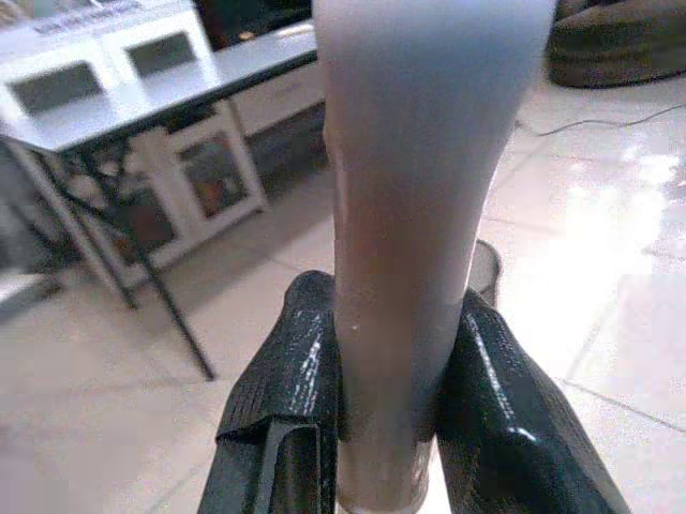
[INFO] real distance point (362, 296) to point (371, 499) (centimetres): 5.1
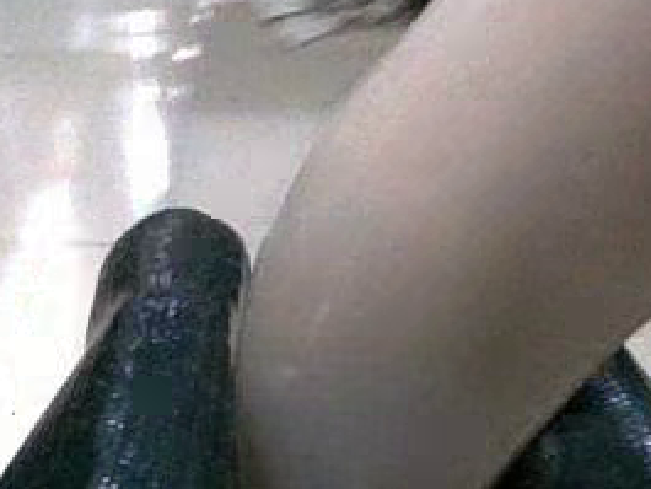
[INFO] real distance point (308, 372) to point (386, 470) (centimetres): 0.8
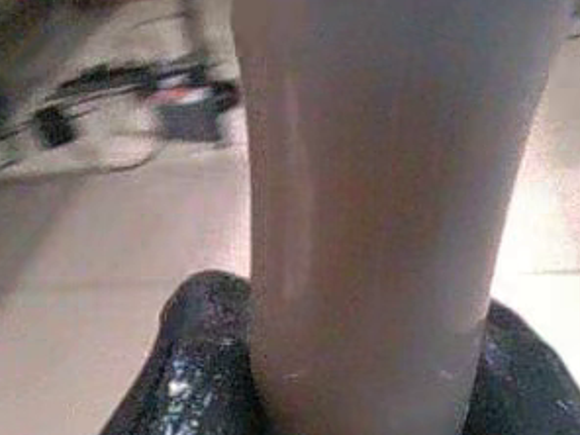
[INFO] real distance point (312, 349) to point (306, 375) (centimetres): 0.3
